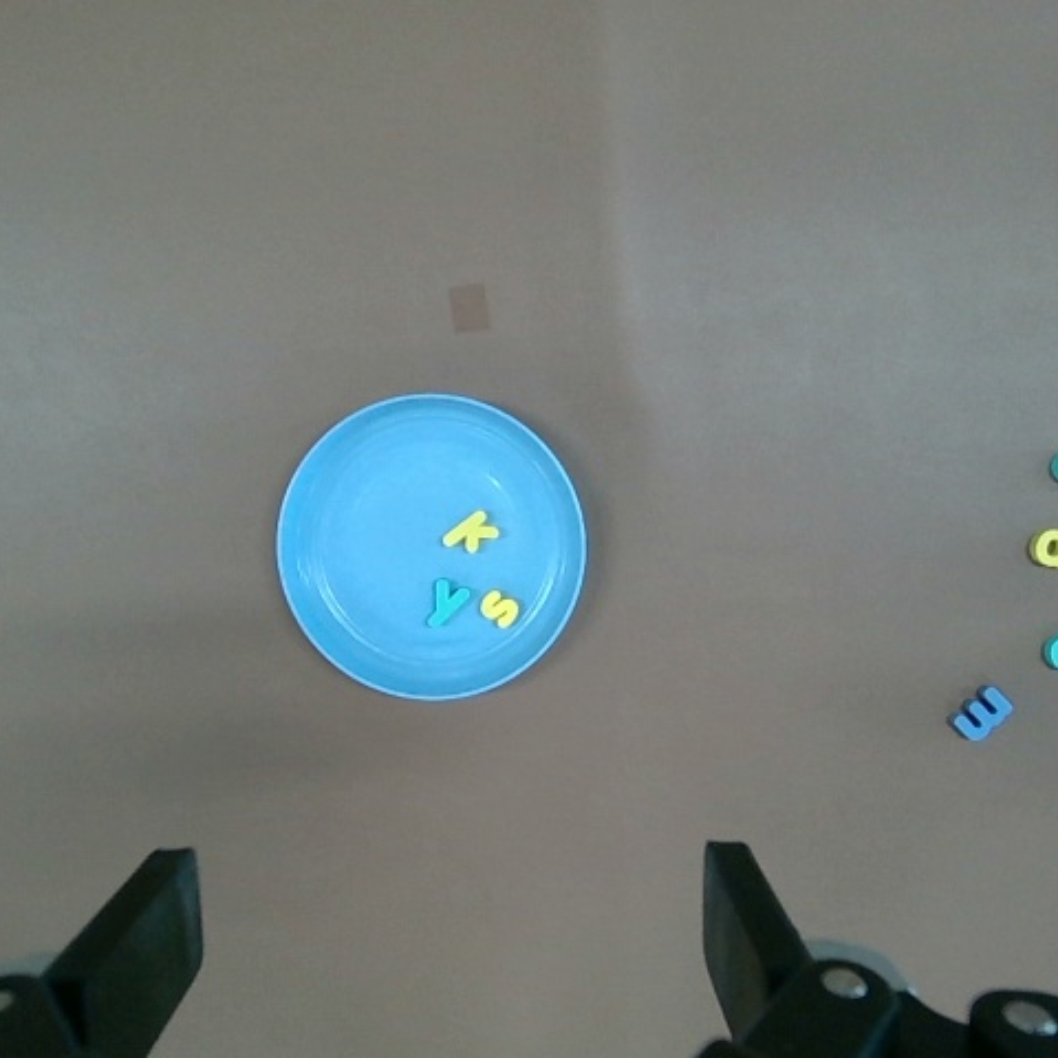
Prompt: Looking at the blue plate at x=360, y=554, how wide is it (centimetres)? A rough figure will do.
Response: About 20 cm

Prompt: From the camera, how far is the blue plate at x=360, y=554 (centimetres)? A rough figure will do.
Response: About 57 cm

